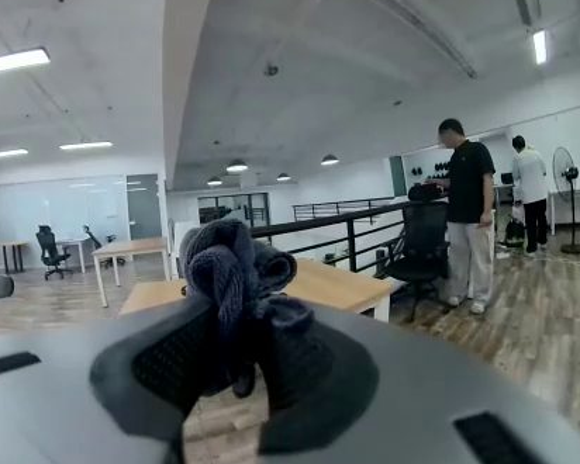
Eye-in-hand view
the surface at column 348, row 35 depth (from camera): 2.35 m.
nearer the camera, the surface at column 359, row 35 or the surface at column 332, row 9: The surface at column 332, row 9.
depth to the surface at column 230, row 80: 2.96 m.
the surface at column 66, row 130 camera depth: 2.90 m.
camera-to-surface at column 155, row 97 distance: 3.01 m.
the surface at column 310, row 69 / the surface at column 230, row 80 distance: 1.43 m.
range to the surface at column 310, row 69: 3.06 m.
